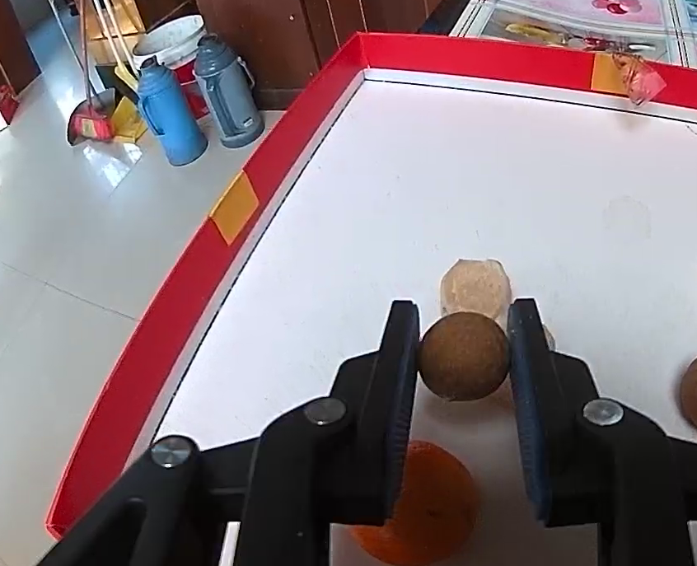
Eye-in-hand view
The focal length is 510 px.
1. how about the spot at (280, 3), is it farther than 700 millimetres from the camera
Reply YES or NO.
YES
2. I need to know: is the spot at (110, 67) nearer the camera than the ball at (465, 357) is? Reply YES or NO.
NO
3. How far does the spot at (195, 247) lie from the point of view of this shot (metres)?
0.174 metres
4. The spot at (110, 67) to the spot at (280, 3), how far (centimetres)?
97.2 centimetres
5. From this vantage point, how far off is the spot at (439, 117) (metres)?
0.230 metres
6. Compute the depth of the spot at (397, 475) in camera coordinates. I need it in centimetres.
8.2 centimetres
